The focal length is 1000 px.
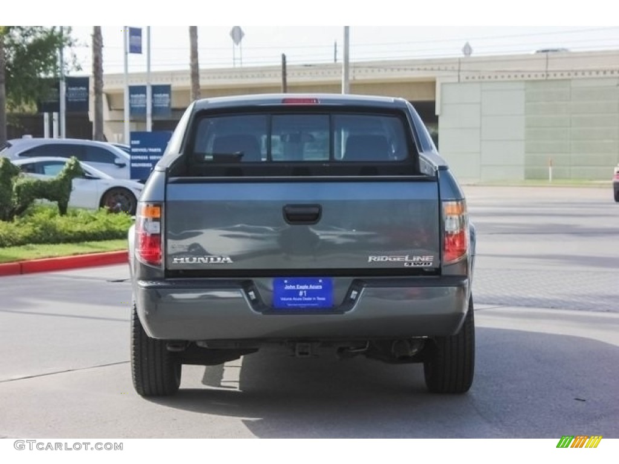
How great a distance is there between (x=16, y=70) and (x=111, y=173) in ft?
33.4

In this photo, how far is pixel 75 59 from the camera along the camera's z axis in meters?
40.2

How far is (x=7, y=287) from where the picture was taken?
1187 centimetres

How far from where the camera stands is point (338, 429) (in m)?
5.61

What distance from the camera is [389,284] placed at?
554cm

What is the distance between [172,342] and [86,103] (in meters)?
38.7

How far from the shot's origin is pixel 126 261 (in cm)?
1469

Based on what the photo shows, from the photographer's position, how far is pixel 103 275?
1298cm

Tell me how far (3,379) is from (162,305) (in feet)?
6.61

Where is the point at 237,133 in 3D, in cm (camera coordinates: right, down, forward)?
(-47, -65, 657)

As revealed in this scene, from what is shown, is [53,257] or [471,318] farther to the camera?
[53,257]

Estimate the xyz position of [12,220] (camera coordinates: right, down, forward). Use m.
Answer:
(-4.90, -0.19, 16.52)

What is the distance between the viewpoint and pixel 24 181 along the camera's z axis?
16.4m

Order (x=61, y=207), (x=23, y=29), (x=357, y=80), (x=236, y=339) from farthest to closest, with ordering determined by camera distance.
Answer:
(x=357, y=80) → (x=23, y=29) → (x=61, y=207) → (x=236, y=339)

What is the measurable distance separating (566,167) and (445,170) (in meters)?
49.2

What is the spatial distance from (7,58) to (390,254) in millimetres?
28996

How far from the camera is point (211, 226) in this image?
5.53m

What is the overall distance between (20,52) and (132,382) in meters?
27.6

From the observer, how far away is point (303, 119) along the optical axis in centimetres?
659

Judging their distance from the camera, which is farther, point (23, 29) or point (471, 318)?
point (23, 29)

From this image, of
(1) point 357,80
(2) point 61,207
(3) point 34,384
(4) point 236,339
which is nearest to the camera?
(4) point 236,339

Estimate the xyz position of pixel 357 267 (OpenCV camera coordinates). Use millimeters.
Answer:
(267, 200, 5570)

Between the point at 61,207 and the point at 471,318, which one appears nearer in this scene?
the point at 471,318
